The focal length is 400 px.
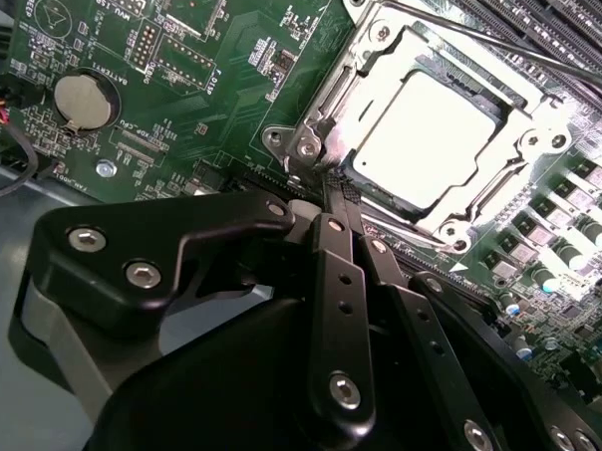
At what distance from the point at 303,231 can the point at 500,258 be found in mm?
102

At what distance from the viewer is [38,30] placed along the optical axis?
134 millimetres

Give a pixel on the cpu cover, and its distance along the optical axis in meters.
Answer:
(529,142), 0.147 meters

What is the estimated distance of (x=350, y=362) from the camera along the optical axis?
0.071 metres

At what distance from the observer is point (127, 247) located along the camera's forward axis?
0.077 metres

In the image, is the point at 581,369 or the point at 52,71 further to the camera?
the point at 581,369

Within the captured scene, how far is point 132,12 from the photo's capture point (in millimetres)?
131

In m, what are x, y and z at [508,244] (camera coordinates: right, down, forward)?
(0.091, 0.008, 0.171)

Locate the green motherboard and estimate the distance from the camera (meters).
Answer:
[235, 63], 0.138 meters

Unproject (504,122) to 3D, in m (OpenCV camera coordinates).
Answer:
(0.074, -0.037, 0.140)

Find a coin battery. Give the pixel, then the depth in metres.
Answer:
(86,103), 0.140 metres

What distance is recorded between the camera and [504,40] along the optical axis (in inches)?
5.14

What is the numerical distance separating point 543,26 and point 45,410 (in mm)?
325

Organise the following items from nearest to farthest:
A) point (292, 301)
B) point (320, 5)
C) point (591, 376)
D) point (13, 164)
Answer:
point (292, 301), point (320, 5), point (13, 164), point (591, 376)

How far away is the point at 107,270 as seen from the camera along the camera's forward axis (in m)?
0.070

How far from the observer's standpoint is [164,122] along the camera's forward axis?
0.491 ft

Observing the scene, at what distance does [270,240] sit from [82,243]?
48mm

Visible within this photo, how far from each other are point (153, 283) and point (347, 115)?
0.309 feet

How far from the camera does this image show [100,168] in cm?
15.8

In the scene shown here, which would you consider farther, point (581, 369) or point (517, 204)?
point (581, 369)
